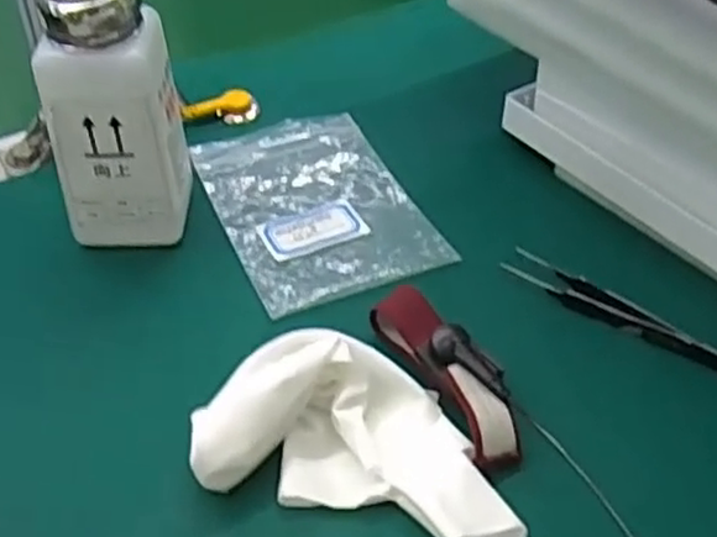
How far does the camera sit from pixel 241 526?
31.1cm

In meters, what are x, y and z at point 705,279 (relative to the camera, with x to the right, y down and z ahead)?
(0.161, 0.005, 0.405)

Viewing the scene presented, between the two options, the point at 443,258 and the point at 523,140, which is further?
the point at 523,140

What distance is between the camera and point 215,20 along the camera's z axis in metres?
0.969

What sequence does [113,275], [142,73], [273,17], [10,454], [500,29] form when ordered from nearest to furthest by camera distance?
[10,454], [142,73], [113,275], [500,29], [273,17]

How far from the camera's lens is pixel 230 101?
495 millimetres

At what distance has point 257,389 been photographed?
1.027ft

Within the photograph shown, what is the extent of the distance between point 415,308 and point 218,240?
114 millimetres

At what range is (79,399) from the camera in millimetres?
352

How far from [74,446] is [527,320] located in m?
0.198

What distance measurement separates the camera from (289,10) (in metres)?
0.983

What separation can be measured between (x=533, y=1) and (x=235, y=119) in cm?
18.3

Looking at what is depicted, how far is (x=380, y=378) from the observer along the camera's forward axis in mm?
339

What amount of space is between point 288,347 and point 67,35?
155 mm

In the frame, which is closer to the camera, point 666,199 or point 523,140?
point 666,199

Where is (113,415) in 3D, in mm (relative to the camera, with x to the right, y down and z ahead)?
(-99, 59, 347)

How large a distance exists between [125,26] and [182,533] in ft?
0.669

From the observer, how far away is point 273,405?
0.317 metres

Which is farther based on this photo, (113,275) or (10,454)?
(113,275)

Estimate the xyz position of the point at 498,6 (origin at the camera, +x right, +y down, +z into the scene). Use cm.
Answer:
(7.1, -13.3, 44.5)

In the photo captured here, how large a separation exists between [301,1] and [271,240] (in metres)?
0.627

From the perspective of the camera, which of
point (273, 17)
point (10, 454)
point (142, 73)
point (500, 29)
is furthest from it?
point (273, 17)

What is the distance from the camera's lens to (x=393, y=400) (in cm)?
33.6
